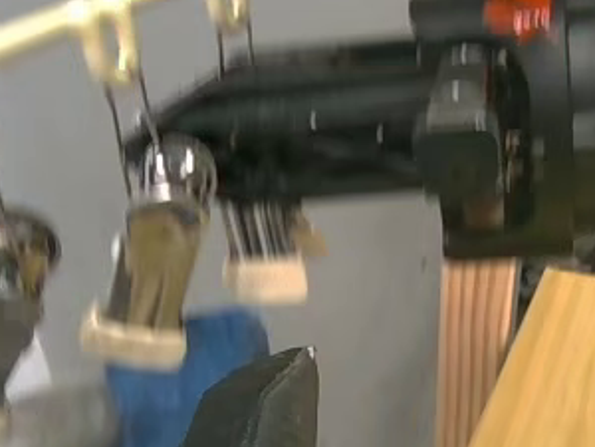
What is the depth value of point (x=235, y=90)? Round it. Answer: 16 cm
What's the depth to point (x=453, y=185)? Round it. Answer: 14 cm
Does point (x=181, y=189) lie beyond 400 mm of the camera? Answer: no
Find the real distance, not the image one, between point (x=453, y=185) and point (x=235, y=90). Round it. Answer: 5 cm
